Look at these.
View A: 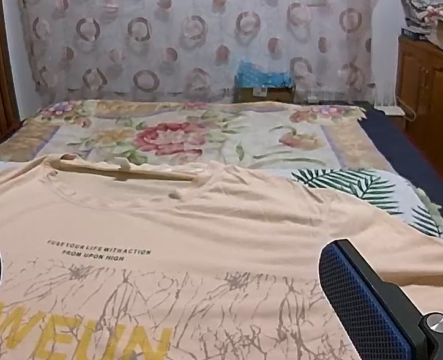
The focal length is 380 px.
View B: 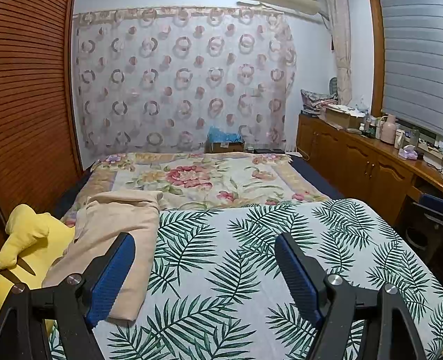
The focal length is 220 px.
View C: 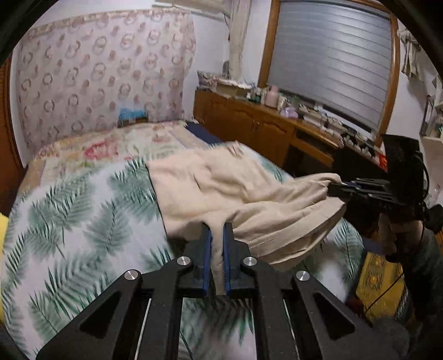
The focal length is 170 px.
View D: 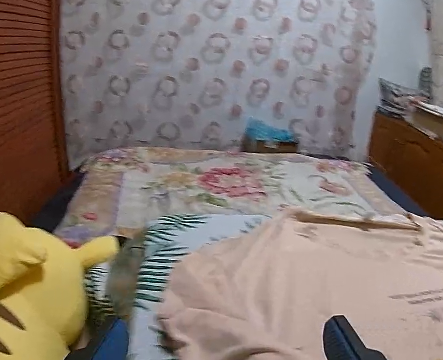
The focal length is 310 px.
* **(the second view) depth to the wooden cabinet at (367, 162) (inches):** 52
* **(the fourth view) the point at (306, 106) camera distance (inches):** 81
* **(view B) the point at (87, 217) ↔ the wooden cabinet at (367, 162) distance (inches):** 66
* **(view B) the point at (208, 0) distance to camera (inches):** 60
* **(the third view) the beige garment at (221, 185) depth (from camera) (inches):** 12
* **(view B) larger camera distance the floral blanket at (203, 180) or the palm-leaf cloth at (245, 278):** floral blanket
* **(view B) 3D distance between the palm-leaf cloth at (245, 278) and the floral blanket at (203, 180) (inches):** 35
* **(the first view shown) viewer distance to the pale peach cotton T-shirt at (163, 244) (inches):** 14
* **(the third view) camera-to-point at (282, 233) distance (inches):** 5
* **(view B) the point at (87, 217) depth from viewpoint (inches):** 12
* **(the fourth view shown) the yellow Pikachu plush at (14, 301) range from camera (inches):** 14
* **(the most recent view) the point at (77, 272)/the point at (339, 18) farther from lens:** point at (339, 18)
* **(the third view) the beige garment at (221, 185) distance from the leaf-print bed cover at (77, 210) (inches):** 11
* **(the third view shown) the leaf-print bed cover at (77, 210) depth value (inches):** 9
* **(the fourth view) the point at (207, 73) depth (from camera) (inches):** 75
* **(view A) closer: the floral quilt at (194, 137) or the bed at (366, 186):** bed
